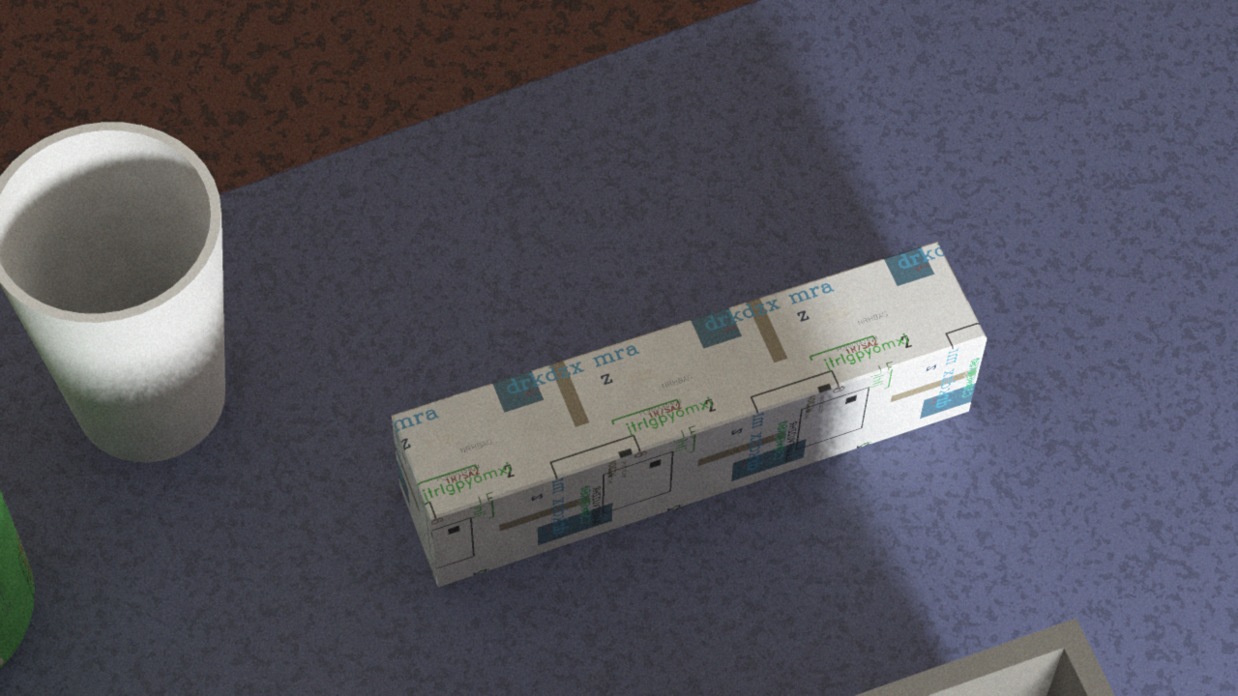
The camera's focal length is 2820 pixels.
**Which is at less depth: the cup at (118, 253) or the point at (226, 177)? Answer in JSON.**
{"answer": "cup at (118, 253)"}

**Less than 0.6 m from the camera: is that where the box at (687, 412) is? Answer in JSON.**
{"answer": false}

**Give me the depth of the point at (194, 225). (Unit: meters) Answer in JSON.**
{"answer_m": 0.853}

**The cup at (118, 253) is how far from the box at (687, 412) in meters? Answer in JSON.**
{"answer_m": 0.185}

**Determine whether the point at (49, 341) is located at a distance greater than 0.33 m from the camera. Answer in JSON.**
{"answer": true}

